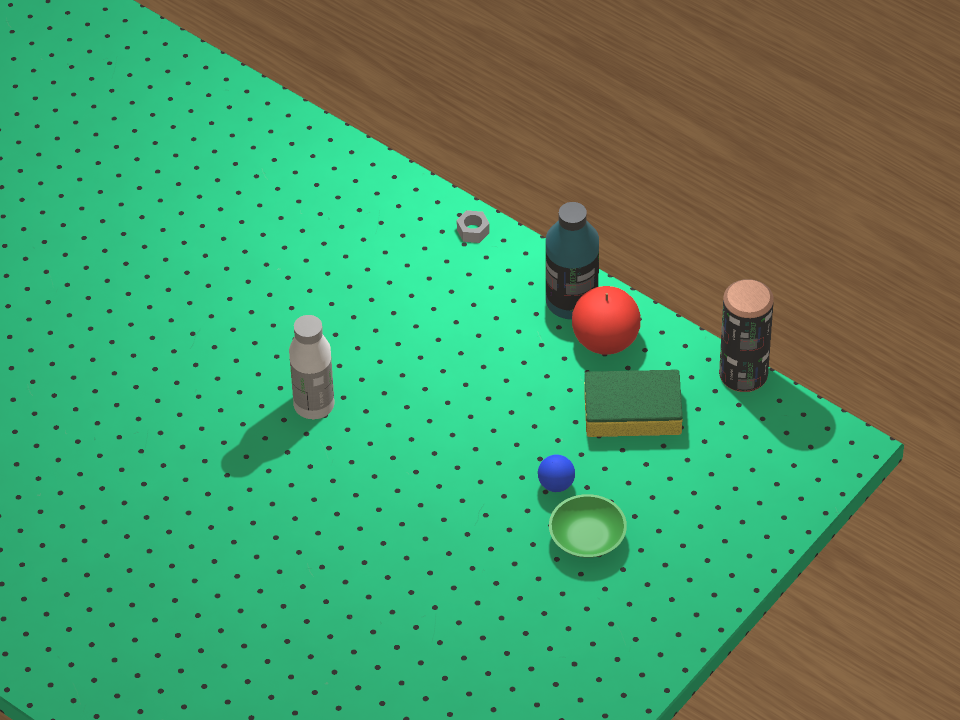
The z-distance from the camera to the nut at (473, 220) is 4.15 meters.
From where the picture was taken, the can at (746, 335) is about 3.92 meters away.
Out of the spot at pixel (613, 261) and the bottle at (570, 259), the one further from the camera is the spot at pixel (613, 261).
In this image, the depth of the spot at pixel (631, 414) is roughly 3.94 meters.
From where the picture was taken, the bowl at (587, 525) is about 3.89 meters away.
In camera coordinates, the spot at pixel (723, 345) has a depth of 3.96 meters.
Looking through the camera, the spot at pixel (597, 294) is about 4.00 meters away.
